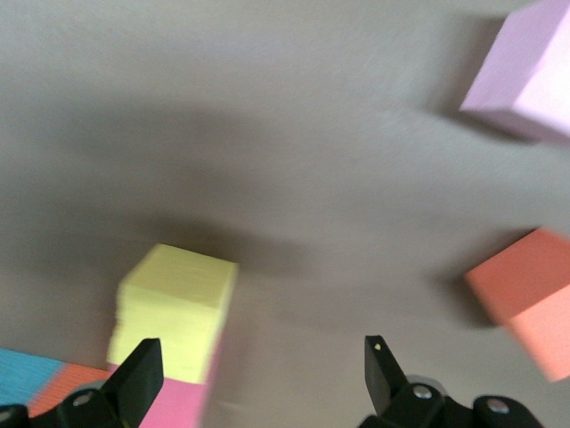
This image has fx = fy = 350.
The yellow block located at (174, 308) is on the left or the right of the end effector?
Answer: Left.
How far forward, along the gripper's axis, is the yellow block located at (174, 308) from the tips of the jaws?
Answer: 0.036 m.
